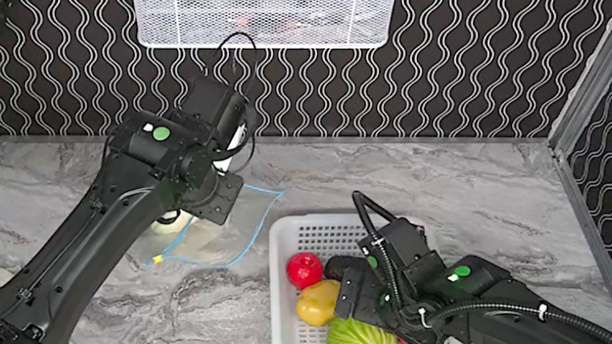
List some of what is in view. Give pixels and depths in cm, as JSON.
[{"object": "small red toy apple", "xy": [306, 270], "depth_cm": 97.1}]
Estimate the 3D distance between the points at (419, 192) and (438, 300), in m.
0.578
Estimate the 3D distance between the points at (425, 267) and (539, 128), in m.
0.757
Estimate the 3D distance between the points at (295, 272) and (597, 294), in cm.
51.1
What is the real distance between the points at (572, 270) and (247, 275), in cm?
56.2
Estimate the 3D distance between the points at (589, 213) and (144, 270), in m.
0.866
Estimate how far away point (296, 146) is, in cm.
123.0
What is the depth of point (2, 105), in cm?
120.8
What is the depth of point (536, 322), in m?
0.539
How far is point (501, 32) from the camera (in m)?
1.075
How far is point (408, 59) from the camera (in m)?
1.128
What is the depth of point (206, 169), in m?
0.607
